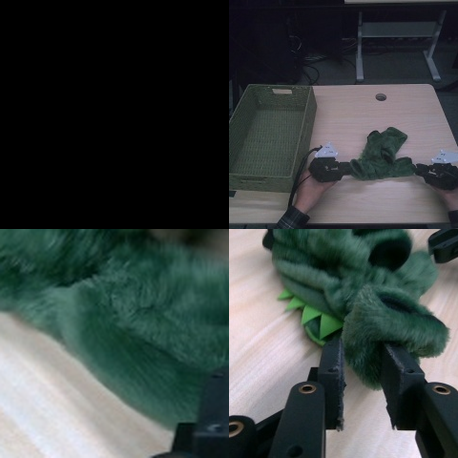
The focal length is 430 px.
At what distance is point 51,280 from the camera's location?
166 mm

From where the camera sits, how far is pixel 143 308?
118mm

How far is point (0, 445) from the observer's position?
15.4 cm

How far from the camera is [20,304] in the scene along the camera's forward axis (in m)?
0.178

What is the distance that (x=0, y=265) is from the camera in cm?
17.5

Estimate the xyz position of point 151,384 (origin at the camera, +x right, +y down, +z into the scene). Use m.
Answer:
(0.009, 0.010, 0.103)

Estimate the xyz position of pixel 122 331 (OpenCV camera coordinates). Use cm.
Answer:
(0.3, -0.3, 11.5)

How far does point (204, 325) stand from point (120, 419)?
0.053 m

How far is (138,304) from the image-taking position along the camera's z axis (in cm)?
12.0

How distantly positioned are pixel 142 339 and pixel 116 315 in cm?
1.3

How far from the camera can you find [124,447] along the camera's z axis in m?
0.140

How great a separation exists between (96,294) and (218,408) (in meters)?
0.066

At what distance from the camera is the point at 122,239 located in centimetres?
16.2

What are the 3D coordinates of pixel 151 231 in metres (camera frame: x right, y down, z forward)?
(0.014, -0.042, 0.164)

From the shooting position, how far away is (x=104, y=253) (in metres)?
0.162
